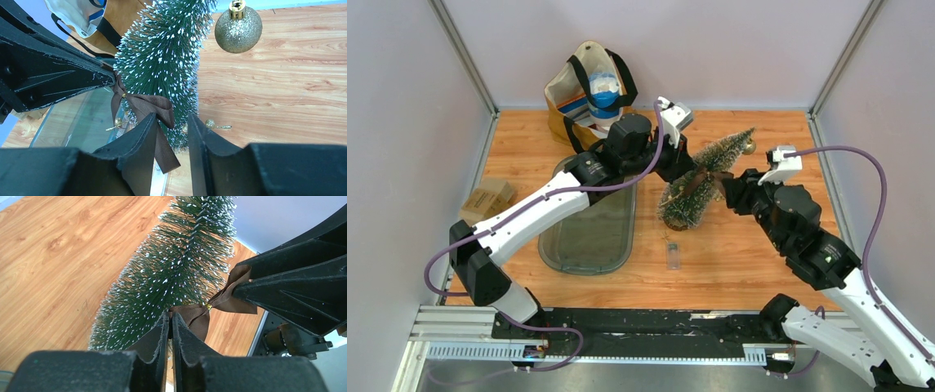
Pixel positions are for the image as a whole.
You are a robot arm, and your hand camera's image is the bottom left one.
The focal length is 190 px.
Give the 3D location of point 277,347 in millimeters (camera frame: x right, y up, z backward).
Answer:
(252, -130, -467)

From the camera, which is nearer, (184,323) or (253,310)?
(184,323)

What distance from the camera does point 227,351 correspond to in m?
0.481

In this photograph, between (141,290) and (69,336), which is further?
(69,336)

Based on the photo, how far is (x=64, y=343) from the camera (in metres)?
0.395

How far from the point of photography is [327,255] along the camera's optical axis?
16.0 centimetres

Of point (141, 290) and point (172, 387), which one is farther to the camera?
point (172, 387)

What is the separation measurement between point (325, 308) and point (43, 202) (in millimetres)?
630

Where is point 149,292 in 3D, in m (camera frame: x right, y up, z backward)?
(-0.022, 0.001, -0.173)

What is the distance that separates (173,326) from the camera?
0.380 ft

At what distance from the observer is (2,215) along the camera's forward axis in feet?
1.501

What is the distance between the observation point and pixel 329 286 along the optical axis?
13.2 cm

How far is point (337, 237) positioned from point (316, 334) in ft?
0.262

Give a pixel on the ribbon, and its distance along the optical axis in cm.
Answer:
[196,317], 15.9 cm

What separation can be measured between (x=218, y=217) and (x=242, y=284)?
0.058 metres

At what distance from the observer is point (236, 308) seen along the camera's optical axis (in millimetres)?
171

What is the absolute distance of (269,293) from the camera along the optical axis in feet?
0.508

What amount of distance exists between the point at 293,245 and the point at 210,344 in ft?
1.165
